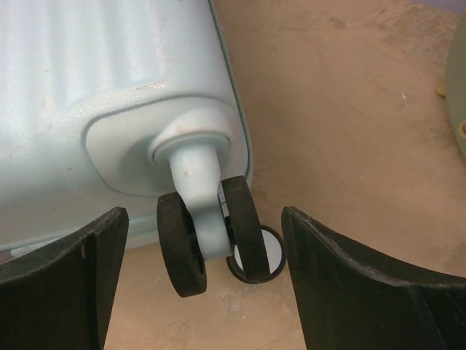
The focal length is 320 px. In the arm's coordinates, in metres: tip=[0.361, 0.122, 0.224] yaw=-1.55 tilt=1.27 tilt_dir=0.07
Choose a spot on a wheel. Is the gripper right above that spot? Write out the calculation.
Wheel: at (183, 244)
Spot straight below the gripper: (204, 212)
Gap right in the picture ≈ -0.009 m
Gap up in the picture ≈ -0.015 m
Picture right, in the arm's axes = (cos(yaw), sin(yaw)) = (cos(-1.55), sin(-1.55)) = (0.021, -1.000)
Picture up, in the arm's axes = (-sin(yaw), cos(yaw)) = (1.000, 0.021)
Move = gap right · picture right + gap up · picture up = -0.009 · (0.021, -1.000) + (-0.015) · (1.000, 0.021) = (-0.015, 0.009) m
New position = tip + move = (0.361, 0.122) + (-0.015, 0.009) = (0.346, 0.131) m
Distance to move = √((-0.015)² + 0.009²) = 0.017 m
Lined up (within 0.02 m)? 0.017 < 0.02, so yes
